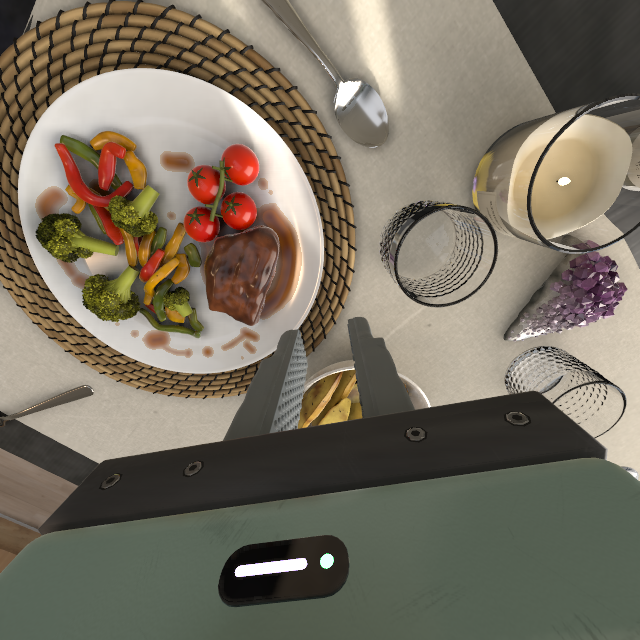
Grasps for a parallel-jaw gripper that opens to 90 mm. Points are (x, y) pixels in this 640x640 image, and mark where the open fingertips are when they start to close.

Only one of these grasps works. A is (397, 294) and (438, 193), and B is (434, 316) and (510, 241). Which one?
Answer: A

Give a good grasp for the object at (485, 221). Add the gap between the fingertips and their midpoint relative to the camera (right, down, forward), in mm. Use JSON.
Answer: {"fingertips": [[391, 279], [444, 200]], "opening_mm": 90, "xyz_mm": [98, -79, 307]}

